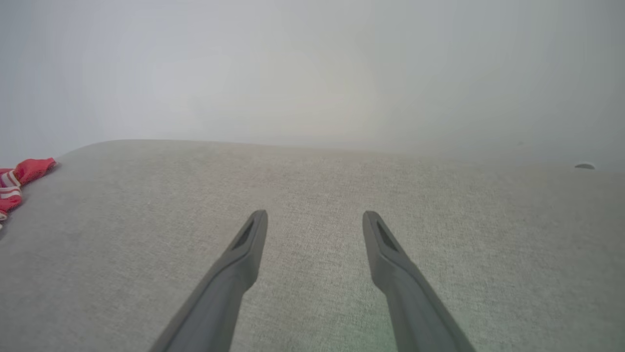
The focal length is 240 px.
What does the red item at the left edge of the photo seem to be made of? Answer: It seems to be made of fabric.
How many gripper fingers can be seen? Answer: Two gripper fingers can be seen.
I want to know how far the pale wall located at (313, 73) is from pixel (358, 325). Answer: 40.7 cm
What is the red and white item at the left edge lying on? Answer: It is lying on the plain greyish surface.
